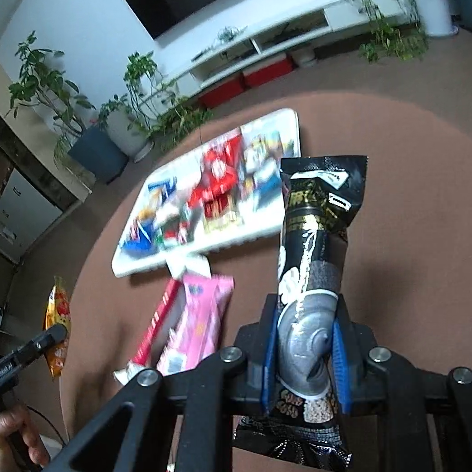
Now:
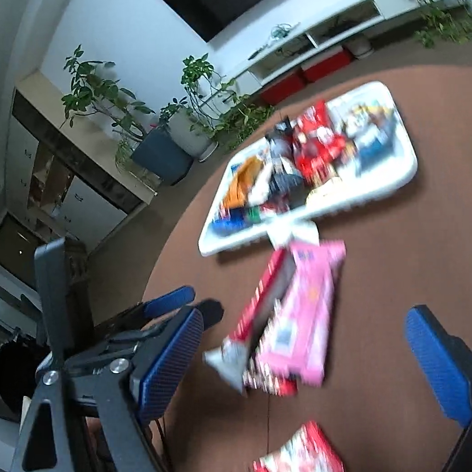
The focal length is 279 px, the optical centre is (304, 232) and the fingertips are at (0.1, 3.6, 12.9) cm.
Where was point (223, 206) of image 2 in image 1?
[134, 228]
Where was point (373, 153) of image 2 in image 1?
[271, 188]
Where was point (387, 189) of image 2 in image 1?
[276, 228]
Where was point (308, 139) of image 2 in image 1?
[204, 170]
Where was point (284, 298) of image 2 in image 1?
[176, 329]
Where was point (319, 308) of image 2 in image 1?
[205, 343]
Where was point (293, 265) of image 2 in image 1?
[184, 297]
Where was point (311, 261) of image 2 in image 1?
[199, 295]
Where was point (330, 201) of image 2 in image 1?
[219, 237]
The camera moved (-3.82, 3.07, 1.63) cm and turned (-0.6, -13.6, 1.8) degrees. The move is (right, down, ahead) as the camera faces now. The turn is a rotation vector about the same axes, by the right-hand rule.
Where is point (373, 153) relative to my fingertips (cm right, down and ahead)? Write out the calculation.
Same point in image 1: (271, 188)
Lens distortion: too large to triangulate
Estimated depth ≈ 25.8 cm
Right of the camera ≈ 6.8 cm
Down from the camera ≈ -7.7 cm
Offset = (right, down, depth) − fingertips = (6.8, -7.7, 25.8) − (0.1, 3.6, 12.9) = (6.7, -11.3, 12.9) cm
Would closing now pinch that exact spot? no
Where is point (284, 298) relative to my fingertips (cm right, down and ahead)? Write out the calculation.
Same point in image 1: (176, 329)
Lens distortion: too large to triangulate
Estimated depth ≈ 22.0 cm
Right of the camera ≈ -1.6 cm
Down from the camera ≈ 5.4 cm
Offset = (right, down, depth) − fingertips = (-1.6, 5.4, 22.0) − (0.1, 3.6, 12.9) = (-1.7, 1.8, 9.1) cm
Would closing now pinch that exact spot? no
